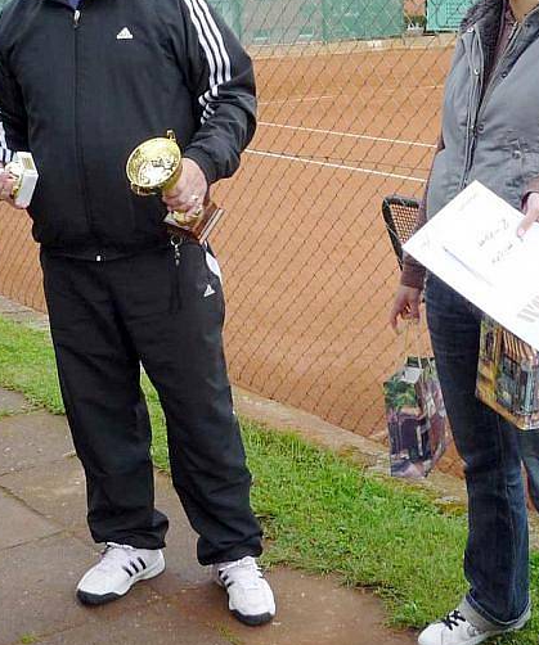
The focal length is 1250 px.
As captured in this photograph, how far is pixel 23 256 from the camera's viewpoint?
9.36 metres

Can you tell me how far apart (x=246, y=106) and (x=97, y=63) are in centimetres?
40

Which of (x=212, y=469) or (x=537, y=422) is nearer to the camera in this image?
(x=537, y=422)

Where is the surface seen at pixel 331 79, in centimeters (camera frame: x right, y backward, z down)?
(112, -2248, -442)

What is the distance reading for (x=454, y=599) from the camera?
3491 millimetres

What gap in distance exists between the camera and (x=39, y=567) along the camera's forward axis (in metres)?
3.87

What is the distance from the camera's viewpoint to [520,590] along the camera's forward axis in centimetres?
322

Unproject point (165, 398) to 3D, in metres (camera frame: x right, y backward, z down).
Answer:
(-0.29, -3.50, 0.21)

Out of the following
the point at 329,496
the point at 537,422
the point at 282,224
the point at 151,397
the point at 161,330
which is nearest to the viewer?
the point at 537,422

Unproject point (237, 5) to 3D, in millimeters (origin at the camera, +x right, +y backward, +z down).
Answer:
(-504, -19324, -4951)

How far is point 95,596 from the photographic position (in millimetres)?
3586

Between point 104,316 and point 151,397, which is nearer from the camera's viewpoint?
point 104,316

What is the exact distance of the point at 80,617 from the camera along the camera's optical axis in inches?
140

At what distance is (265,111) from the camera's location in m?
20.8

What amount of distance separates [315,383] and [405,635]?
2.74 metres

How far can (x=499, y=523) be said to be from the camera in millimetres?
3152

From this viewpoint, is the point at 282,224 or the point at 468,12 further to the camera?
the point at 282,224

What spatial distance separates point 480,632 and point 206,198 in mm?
1325

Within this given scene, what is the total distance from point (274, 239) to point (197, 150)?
21.3ft

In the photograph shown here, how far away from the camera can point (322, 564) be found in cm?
377

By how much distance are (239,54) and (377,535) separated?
1.55 metres

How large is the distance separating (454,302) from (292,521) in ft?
4.43

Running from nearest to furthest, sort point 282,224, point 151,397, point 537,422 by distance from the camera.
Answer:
point 537,422 → point 151,397 → point 282,224
